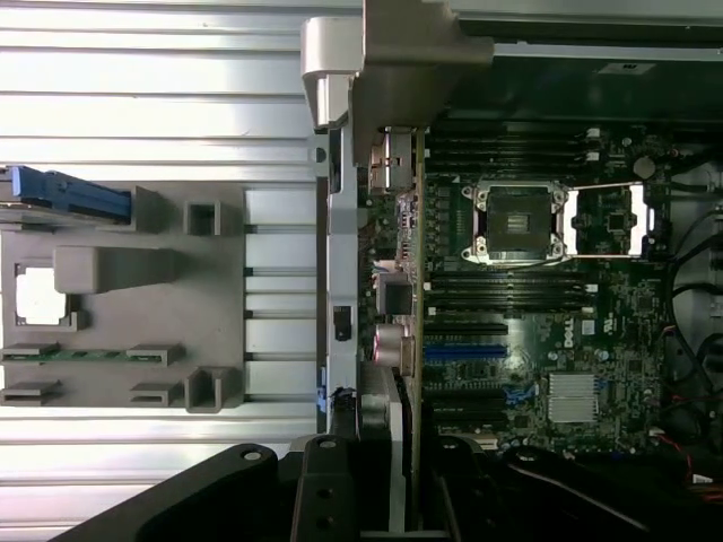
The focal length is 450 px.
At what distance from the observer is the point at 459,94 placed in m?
0.329

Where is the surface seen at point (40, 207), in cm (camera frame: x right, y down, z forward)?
(-19.4, -4.2, 26.7)

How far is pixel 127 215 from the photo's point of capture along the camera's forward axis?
1.197 ft

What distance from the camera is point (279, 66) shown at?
40.5 centimetres

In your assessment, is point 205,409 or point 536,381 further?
point 536,381

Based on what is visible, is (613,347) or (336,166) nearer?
(336,166)

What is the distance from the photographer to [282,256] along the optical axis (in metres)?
0.414

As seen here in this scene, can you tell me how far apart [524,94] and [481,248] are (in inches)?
5.16

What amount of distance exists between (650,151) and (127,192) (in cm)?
45.8

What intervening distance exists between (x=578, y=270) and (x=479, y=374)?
0.428 feet

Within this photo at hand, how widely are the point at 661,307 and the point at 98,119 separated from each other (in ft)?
1.792

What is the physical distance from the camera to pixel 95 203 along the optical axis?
1.048ft

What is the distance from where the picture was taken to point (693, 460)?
1.311ft

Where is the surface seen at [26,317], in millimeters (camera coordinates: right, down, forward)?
(-295, 37, 388)

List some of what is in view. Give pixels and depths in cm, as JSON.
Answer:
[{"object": "memory stick", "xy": [85, 355], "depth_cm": 39.5}, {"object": "motherboard", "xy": [542, 338], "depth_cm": 40.5}]

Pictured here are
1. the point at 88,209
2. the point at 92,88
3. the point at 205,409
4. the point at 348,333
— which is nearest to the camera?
the point at 348,333

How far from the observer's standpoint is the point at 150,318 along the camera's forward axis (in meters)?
0.407

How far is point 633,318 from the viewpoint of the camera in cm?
40.6
